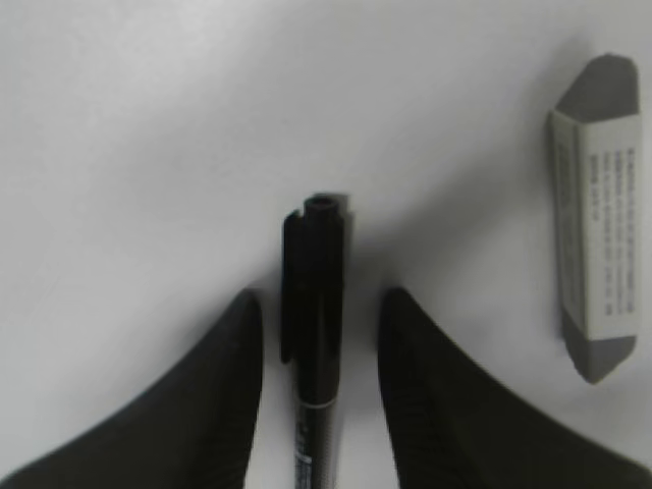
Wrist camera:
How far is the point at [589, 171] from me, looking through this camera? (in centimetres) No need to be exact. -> 8cm or so.
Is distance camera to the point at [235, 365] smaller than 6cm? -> No.
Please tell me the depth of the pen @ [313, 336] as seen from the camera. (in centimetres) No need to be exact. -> That's 11cm.
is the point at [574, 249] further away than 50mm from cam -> Yes.
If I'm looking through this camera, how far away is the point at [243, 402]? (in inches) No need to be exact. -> It's 4in away.
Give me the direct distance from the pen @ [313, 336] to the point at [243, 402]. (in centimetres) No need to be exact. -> That's roughly 2cm.
